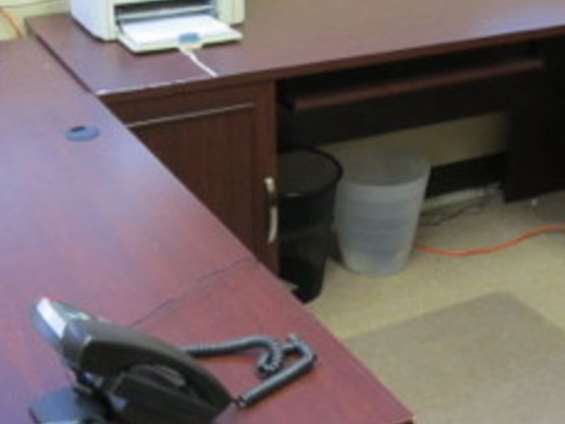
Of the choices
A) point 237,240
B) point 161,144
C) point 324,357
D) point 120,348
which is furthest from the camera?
point 161,144

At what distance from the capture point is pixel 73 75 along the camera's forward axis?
243 cm

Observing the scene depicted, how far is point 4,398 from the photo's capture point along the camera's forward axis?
4.44ft

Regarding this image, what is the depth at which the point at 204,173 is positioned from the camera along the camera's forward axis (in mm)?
2541

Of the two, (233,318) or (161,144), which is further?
(161,144)

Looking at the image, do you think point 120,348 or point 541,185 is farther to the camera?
point 541,185

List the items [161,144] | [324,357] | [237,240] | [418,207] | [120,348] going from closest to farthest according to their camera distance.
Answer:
[120,348] < [324,357] < [237,240] < [161,144] < [418,207]

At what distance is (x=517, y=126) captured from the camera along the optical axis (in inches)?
133

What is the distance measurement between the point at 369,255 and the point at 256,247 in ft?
1.73

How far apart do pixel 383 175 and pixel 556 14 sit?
67cm

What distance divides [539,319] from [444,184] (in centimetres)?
78

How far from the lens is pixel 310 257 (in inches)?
115

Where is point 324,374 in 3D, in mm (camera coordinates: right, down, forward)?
(54, 207, 1387)

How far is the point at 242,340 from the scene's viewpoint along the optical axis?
1.43m

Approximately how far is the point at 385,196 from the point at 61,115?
1075 millimetres

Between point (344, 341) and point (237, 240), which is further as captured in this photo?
point (344, 341)

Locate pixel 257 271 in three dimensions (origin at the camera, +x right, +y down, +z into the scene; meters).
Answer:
(-0.04, 0.09, 1.61)

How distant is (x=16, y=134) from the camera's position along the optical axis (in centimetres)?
212

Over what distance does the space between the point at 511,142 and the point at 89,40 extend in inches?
56.8

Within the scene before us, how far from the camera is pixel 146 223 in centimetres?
176

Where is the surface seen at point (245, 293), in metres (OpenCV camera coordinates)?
(-0.05, 0.12, 1.55)

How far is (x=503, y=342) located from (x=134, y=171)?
1.24 m

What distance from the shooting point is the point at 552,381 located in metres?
2.62
